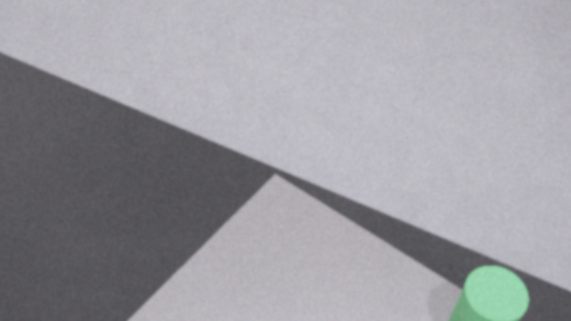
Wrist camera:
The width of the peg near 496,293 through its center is 0.8 inches.
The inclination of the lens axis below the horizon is 51 deg.
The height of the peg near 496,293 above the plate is 1.6 inches.
